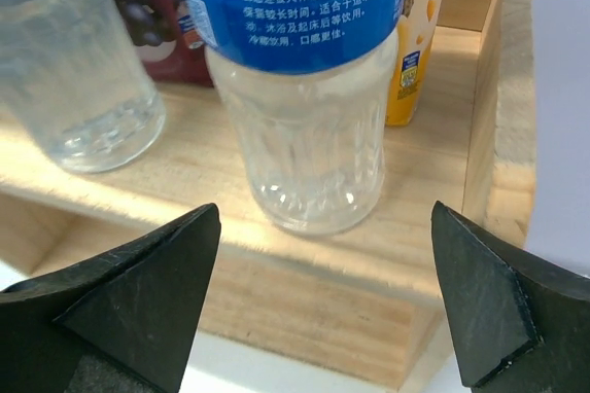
Prompt: In this picture, the bottle at <76, 85> is left of the gripper or right?
Response: left

Prompt: Suppose you drive the end effector forward by 2.9 centimeters. Would you still come up short of the bottle at <76, 85>?
Response: yes

